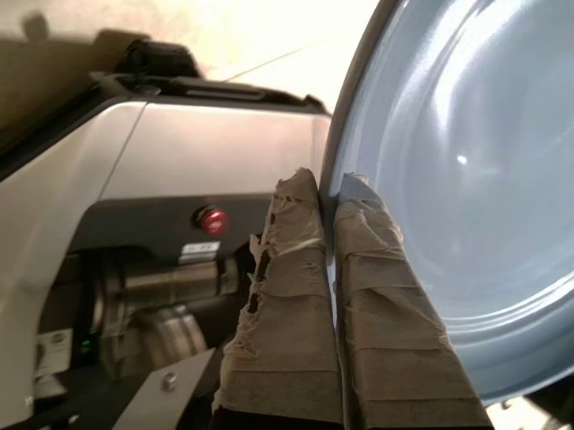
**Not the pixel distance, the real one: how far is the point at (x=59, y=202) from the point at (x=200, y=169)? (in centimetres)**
The Euclidean distance from the point at (x=59, y=202) to the point at (x=200, y=169) measures 12.6 centimeters.

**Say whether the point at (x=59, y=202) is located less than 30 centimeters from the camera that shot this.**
No.

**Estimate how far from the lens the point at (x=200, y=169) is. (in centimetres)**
Looking through the camera, the point at (x=200, y=169) is about 47.8 centimeters away.

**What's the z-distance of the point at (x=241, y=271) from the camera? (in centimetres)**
Looking through the camera, the point at (x=241, y=271) is about 63.1 centimeters away.

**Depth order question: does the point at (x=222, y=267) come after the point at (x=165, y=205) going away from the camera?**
Yes.

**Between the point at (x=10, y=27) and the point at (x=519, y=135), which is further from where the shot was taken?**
As for the point at (x=519, y=135) and the point at (x=10, y=27), the farther away is the point at (x=10, y=27).

